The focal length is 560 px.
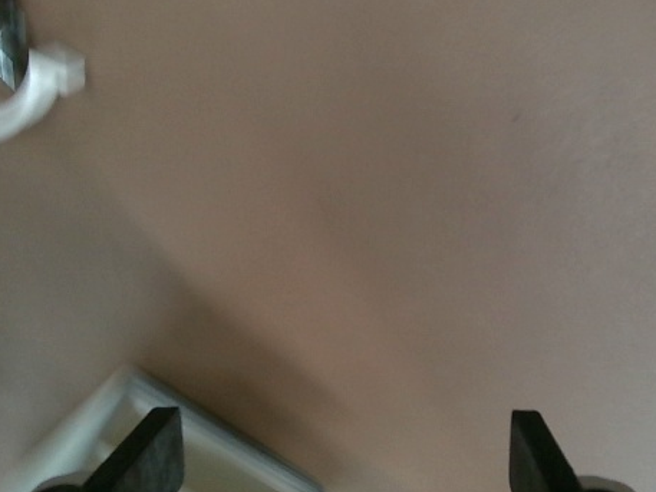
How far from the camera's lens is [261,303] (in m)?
0.512

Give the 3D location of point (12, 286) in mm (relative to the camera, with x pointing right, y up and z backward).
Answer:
(-301, -38, -563)

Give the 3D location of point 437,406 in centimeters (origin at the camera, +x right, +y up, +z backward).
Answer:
(11.0, -16.0, -55.2)

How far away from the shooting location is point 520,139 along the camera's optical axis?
371 millimetres

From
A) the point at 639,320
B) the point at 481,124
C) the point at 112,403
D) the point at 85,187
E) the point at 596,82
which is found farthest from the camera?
the point at 112,403

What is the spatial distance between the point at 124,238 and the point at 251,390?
0.206m

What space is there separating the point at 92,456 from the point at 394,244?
0.341 m

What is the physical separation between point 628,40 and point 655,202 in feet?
0.401

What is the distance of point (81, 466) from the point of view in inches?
20.49

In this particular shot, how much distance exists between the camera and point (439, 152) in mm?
390

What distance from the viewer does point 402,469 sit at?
625 millimetres

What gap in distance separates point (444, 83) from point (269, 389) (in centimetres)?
36.4

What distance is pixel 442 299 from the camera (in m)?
0.468

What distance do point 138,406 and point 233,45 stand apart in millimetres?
393

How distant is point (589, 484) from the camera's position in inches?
4.41

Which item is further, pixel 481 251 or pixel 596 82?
pixel 481 251

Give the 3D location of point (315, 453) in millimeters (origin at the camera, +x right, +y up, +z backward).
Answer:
(-13, -234, -637)

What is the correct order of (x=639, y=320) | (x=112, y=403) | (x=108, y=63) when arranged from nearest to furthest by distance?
(x=108, y=63) → (x=639, y=320) → (x=112, y=403)

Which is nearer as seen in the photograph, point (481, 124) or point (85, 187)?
point (481, 124)

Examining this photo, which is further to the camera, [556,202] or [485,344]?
[485,344]

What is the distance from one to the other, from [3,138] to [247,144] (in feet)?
0.660

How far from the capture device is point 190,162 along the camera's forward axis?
43.8 cm

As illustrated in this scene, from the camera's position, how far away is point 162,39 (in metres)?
0.384
